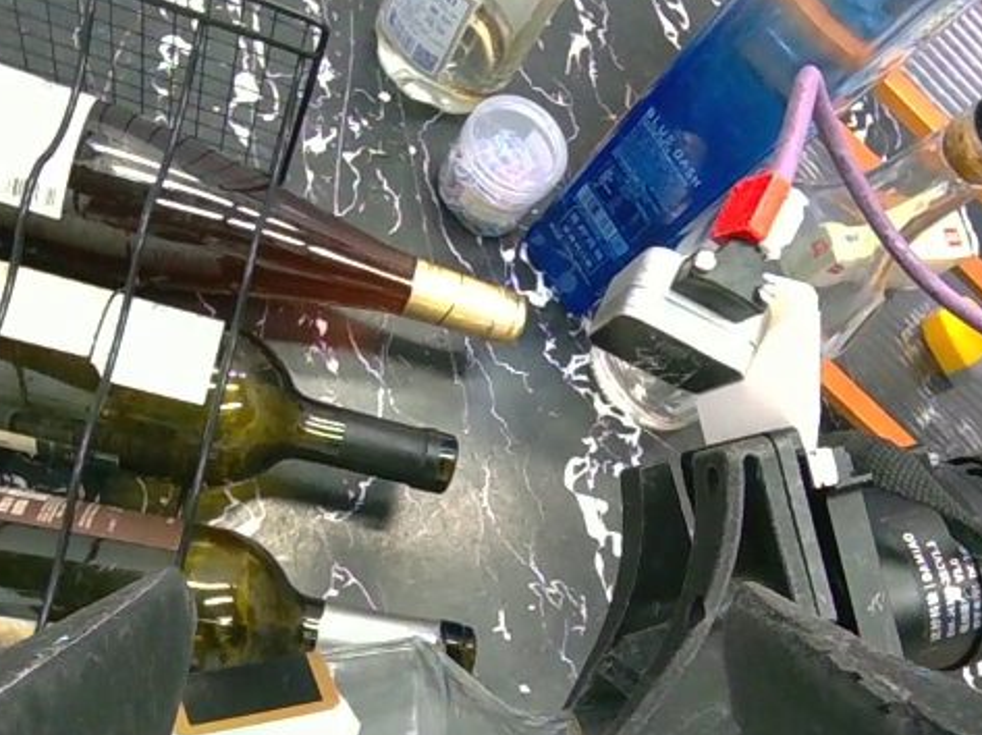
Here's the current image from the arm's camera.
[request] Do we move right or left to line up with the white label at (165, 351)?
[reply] left
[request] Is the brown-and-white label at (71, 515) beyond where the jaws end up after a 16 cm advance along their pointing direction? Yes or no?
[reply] no
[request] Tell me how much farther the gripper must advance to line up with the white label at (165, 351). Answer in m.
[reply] 0.187 m
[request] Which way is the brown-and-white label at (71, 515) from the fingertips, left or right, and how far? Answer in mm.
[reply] left 135 mm
